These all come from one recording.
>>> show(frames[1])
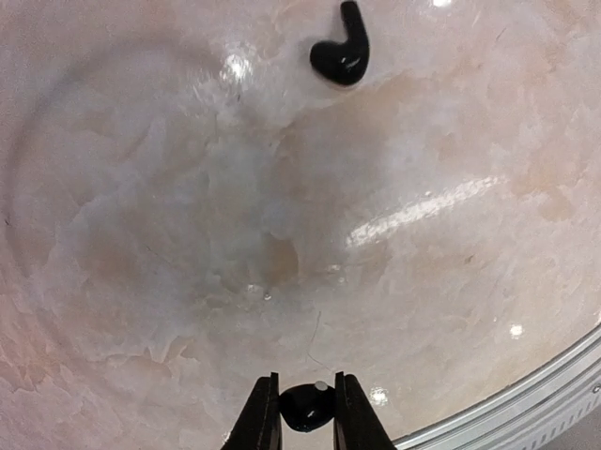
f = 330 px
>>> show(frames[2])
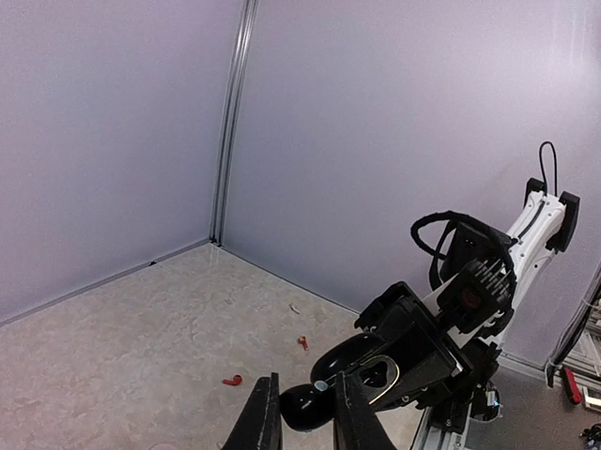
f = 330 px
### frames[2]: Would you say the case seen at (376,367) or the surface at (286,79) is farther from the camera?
The surface at (286,79).

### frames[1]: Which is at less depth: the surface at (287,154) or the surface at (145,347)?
The surface at (287,154).

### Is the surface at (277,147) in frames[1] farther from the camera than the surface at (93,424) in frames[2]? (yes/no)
No.

